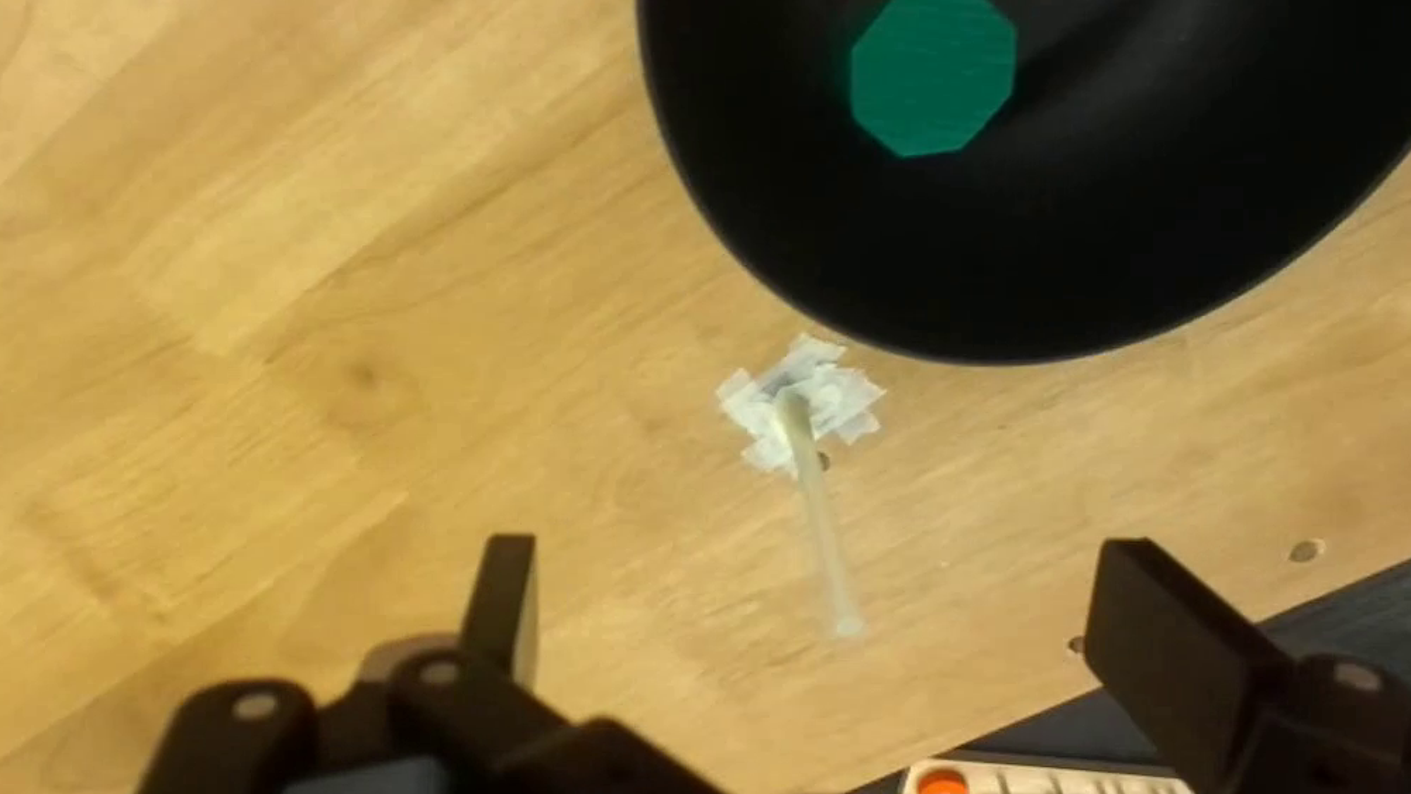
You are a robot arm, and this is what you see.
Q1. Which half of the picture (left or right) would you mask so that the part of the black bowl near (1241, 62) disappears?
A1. right

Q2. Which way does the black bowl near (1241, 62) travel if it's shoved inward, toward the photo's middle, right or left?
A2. left

